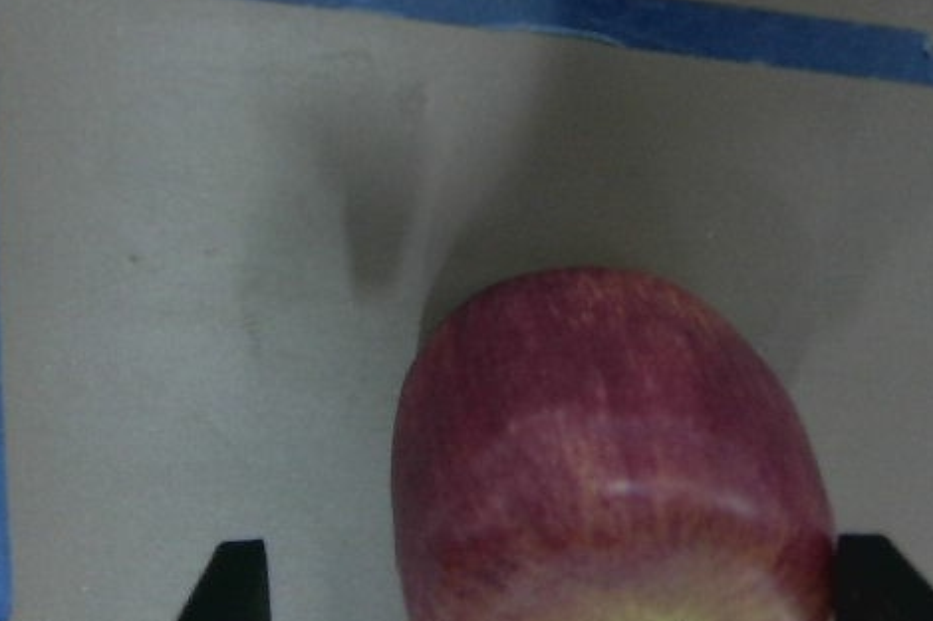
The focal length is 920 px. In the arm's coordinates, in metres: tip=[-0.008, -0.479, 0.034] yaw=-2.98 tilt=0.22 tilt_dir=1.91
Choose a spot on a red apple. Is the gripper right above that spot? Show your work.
Red apple: pixel (614, 518)
Spot straight below the gripper: (543, 555)
Gap right in the picture ~ 0.007 m
Gap up in the picture ~ 0.025 m
Picture right, in the arm's axes = (cos(yaw), sin(yaw)) = (cos(-2.98), sin(-2.98)) = (-0.987, -0.161)
Picture up, in the arm's axes = (-sin(yaw), cos(yaw)) = (0.161, -0.987)
Move = gap right * picture right + gap up * picture up = 0.007 * (-0.987, -0.161) + 0.025 * (0.161, -0.987) = (-0.003, -0.026) m
New position = tip + move = (-0.008, -0.479) + (-0.003, -0.026) = (-0.011, -0.505) m
Distance to move = sqrt((-0.003)**2 + (-0.026)**2) = 0.026 m
Lined up (within 0.02 m)? 0.026 >= 0.02, so no
